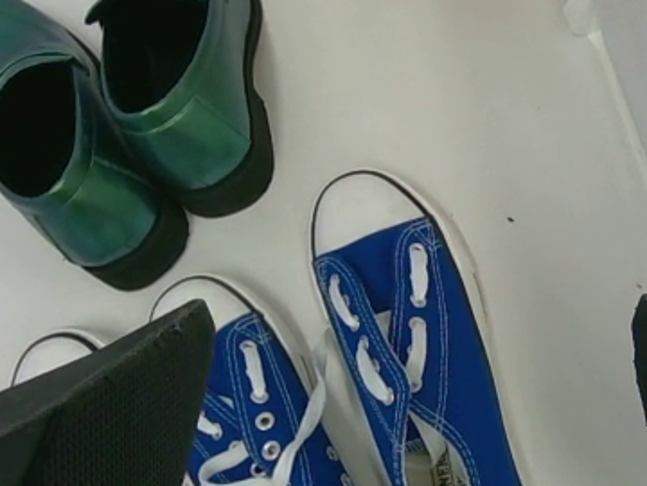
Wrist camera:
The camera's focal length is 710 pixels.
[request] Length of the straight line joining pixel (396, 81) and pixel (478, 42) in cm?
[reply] 6.6 cm
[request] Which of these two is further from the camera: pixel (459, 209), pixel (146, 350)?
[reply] pixel (459, 209)
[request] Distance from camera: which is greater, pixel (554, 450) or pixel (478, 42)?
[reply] pixel (478, 42)
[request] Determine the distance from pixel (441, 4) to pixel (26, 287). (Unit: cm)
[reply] 36.2 cm
